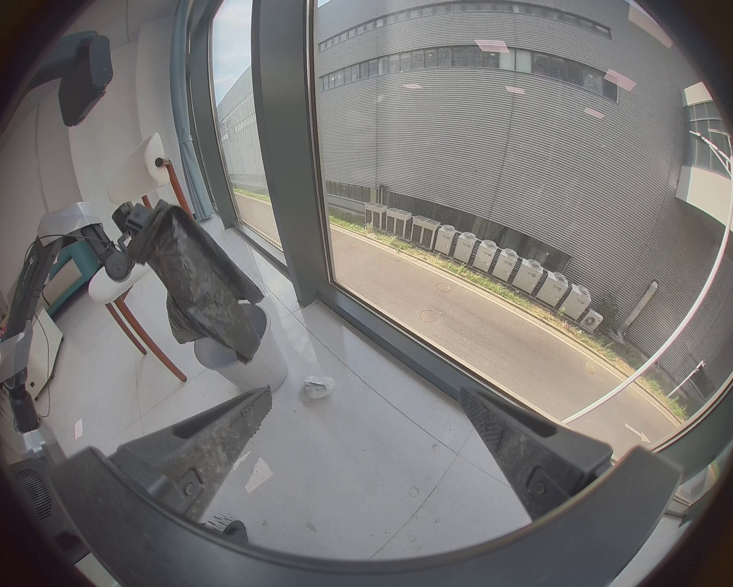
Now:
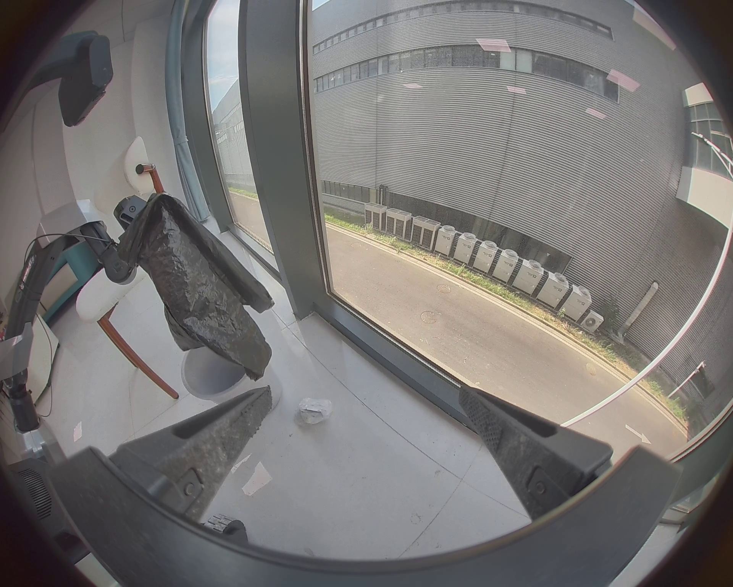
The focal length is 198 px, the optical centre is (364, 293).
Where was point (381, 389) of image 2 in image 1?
[380, 368]
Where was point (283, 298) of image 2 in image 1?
[288, 288]
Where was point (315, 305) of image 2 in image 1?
[318, 293]
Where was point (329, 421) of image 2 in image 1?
[332, 397]
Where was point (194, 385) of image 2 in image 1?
[205, 359]
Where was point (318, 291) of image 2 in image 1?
[322, 280]
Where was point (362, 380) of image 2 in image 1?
[363, 360]
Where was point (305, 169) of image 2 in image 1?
[311, 167]
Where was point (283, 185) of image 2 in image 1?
[291, 181]
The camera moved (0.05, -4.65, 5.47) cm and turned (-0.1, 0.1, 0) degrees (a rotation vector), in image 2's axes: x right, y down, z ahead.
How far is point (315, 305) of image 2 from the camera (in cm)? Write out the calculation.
Match in image 1: (318, 293)
Lens distortion: small
Corrected for the turn = (318, 293) rotated by (0.1, -0.1, 0) degrees = (318, 293)
Shift in y = 293 − 305 = -12 px
Pixels from centre = 293 − 293 = 0 px
Depth = (focal length × move down − pixels from centre × move ahead) / shift = (198 × (-4.65) − 0 × 5.47) / (-12) = (-920.7 − 0) / (-12) = -920.7 / (-12) = 76.7 cm
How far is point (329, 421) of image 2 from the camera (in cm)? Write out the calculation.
Match in image 1: (332, 397)
Lens distortion: too large to triangulate
Estimated depth ≈ 49.1 cm
